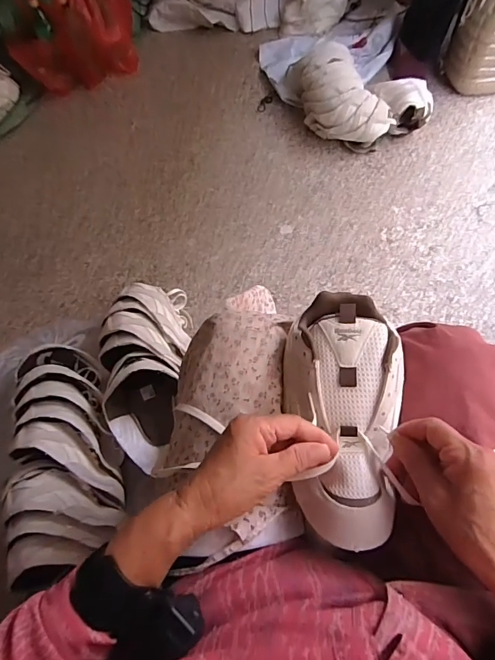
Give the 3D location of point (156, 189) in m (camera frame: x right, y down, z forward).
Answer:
(-0.257, -0.400, 1.148)

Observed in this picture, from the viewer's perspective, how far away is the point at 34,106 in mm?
1387

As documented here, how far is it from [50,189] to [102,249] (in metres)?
0.306

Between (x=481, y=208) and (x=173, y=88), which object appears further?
(x=173, y=88)

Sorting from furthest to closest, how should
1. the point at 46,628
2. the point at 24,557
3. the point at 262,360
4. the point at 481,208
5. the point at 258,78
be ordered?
the point at 258,78 → the point at 481,208 → the point at 24,557 → the point at 262,360 → the point at 46,628

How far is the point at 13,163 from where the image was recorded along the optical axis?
126.5cm

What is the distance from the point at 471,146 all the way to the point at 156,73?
42.18 inches

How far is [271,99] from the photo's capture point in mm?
1286

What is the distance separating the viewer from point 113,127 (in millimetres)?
1282

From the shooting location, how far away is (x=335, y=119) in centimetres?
104.7

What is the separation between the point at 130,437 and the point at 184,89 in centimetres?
118.6

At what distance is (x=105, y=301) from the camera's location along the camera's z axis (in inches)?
39.38

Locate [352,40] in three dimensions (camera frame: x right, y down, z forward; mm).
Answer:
(340, -936, 1289)

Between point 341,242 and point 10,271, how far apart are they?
0.861 metres

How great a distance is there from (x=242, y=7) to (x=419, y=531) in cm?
172.0

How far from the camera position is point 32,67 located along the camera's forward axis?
4.445 feet

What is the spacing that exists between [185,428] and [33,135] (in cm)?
131.0

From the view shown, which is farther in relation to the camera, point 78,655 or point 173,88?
point 173,88

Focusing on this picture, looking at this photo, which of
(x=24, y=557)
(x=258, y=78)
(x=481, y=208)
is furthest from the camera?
(x=258, y=78)

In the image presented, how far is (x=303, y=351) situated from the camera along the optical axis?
39.0 cm

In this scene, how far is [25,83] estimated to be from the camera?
4.596ft

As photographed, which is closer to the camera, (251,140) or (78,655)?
(78,655)

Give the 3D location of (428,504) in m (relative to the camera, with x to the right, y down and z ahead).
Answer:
(0.137, 0.132, 0.299)
